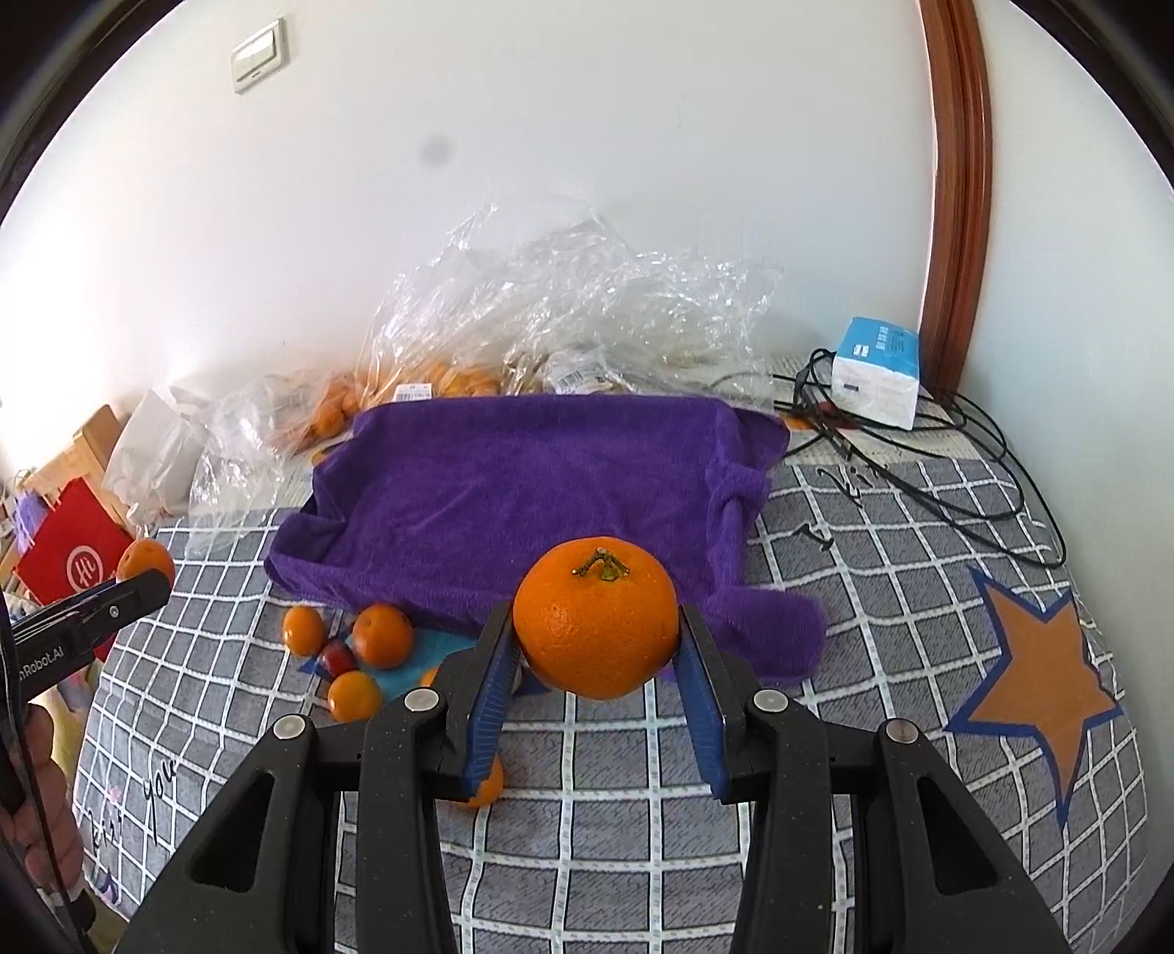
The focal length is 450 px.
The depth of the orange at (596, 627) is 9.3 centimetres.
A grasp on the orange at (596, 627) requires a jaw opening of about 3.8 centimetres.
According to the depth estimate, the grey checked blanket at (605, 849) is 16.4 centimetres from the camera.
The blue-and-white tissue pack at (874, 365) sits 34.0 centimetres from the camera.
